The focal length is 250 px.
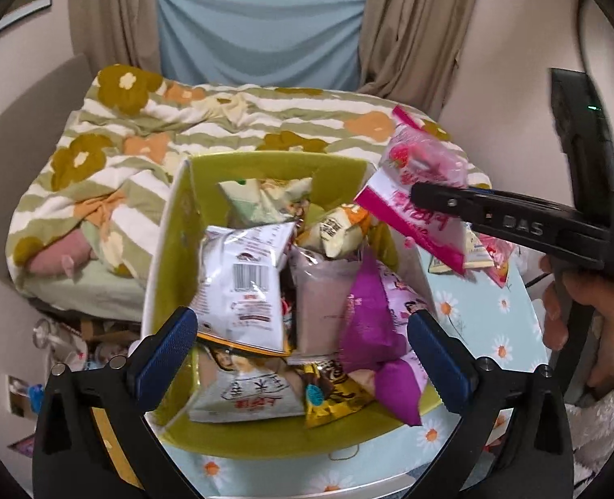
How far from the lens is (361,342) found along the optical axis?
178 mm

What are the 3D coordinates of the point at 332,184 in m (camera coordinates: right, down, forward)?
(0.036, -0.093, 0.349)

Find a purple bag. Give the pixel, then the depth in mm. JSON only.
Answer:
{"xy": [370, 323], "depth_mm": 182}

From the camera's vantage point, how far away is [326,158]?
31.5 centimetres

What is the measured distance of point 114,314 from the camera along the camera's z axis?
594mm

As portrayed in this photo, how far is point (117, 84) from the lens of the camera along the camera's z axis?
613 millimetres

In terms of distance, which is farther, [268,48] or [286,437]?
[268,48]

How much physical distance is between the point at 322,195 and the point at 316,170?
0.046 m

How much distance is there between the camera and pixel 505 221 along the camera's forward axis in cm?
9.2

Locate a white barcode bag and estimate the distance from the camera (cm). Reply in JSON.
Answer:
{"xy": [244, 282], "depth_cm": 18.9}

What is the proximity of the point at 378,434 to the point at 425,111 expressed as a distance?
170.9 centimetres

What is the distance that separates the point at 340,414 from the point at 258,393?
78 mm

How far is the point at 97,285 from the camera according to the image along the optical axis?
0.501 m

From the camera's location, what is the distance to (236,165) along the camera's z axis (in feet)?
0.977

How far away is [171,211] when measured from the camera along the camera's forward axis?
9.04 inches

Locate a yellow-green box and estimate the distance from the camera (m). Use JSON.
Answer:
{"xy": [171, 217], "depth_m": 0.229}

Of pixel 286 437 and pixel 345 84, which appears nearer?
pixel 286 437

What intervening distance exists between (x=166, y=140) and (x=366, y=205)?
0.881m

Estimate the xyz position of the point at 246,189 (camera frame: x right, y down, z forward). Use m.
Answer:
(-0.069, -0.068, 0.276)

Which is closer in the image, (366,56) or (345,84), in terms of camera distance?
(366,56)
